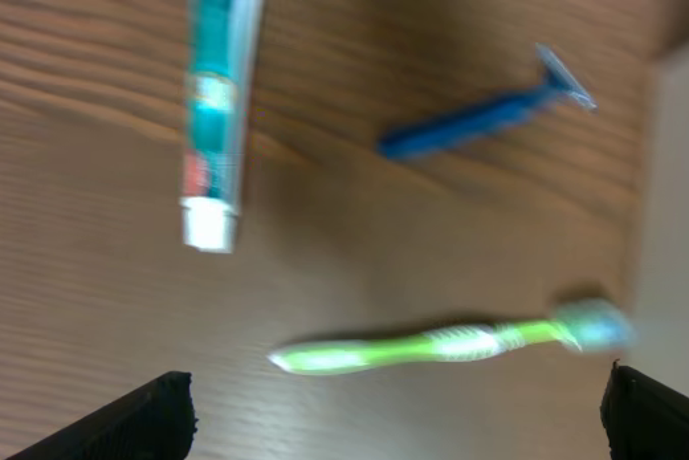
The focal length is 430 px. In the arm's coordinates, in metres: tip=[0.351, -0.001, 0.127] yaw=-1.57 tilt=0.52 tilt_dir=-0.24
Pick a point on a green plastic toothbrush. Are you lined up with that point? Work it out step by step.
Green plastic toothbrush: pixel (588, 325)
Where the gripper would land: (353, 313)
Offset right in the image ≈ 0.126 m
Offset up in the image ≈ -0.005 m
Image right, in the arm's axes = (cos(yaw), sin(yaw)) = (cos(-1.57), sin(-1.57)) = (0.001, -1.000)
Image up, in the arm's axes = (-sin(yaw), cos(yaw)) = (1.000, 0.001)
Move = offset right × image right + offset up × image up = 0.126 × (0.001, -1.000) + (-0.005) × (1.000, 0.001) = (-0.005, -0.126) m
New position = tip + move = (0.351, -0.001) + (-0.005, -0.126) = (0.346, -0.127) m
Distance to move = √((-0.005)² + (-0.126)²) = 0.126 m
Lined up (within 0.02 m)? 0.126 ≥ 0.02, so no
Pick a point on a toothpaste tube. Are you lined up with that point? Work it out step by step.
Toothpaste tube: pixel (223, 19)
Where the gripper would land: (353, 313)
Offset right in the image ≈ -0.067 m
Offset up in the image ≈ 0.148 m
Image right, in the arm's axes = (cos(yaw), sin(yaw)) = (cos(-1.57), sin(-1.57)) = (0.001, -1.000)
Image up, in the arm's axes = (-sin(yaw), cos(yaw)) = (1.000, 0.001)
Move = offset right × image right + offset up × image up = -0.067 × (0.001, -1.000) + 0.148 × (1.000, 0.001) = (0.148, 0.067) m
New position = tip + move = (0.351, -0.001) + (0.148, 0.067) = (0.499, 0.066) m
Distance to move = √(0.148² + 0.067²) = 0.162 m
Lined up (within 0.02 m)? 0.162 ≥ 0.02, so no
